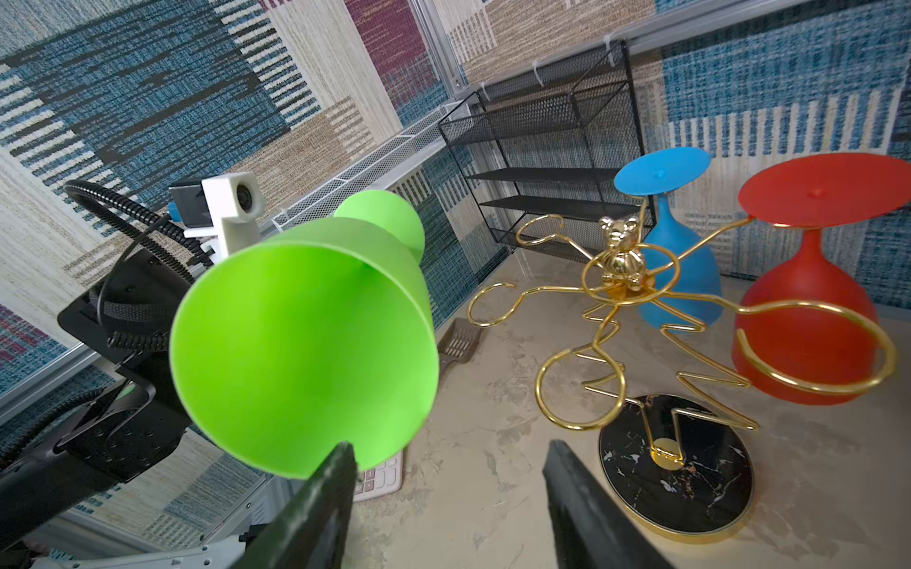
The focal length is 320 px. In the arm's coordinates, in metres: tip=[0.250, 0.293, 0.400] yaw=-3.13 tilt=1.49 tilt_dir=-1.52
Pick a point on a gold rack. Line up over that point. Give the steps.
Gold rack: pixel (675, 463)
Going straight down, the gripper lands: below the picture
Gap right in the picture ≈ 0.123 m
Gap up in the picture ≈ 0.156 m
Picture right, in the arm's axes = (cos(yaw), sin(yaw)) = (cos(-3.13), sin(-3.13)) = (-1.000, -0.012)
Picture up, in the arm's axes = (-sin(yaw), cos(yaw)) = (0.012, -1.000)
Move = gap right × picture right + gap up × picture up = 0.123 × (-1.000, -0.012) + 0.156 × (0.012, -1.000) = (-0.121, -0.157) m
Target = tip + move = (0.250, 0.293) + (-0.121, -0.157) = (0.129, 0.136) m
Distance to move = √((-0.121)² + (-0.157)²) = 0.198 m
Already lined up (within 0.02 m)? 0.198 ≥ 0.02, so no
